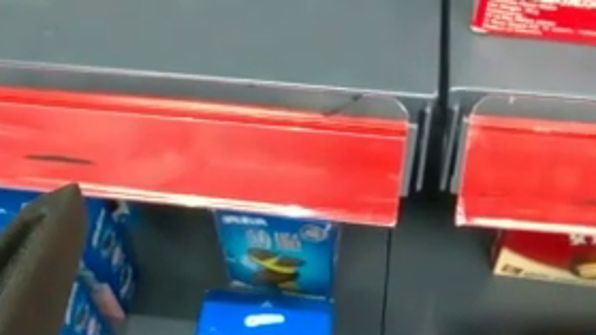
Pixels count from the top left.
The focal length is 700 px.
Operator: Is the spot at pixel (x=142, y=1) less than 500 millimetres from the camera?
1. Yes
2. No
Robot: 1. Yes
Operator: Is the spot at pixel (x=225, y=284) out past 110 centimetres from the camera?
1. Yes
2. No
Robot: 2. No
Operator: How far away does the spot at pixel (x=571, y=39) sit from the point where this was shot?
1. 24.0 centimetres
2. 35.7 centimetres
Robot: 1. 24.0 centimetres
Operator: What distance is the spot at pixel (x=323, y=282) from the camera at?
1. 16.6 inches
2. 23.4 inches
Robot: 2. 23.4 inches
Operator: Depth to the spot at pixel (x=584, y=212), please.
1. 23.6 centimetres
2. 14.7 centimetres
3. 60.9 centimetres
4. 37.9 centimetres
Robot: 1. 23.6 centimetres
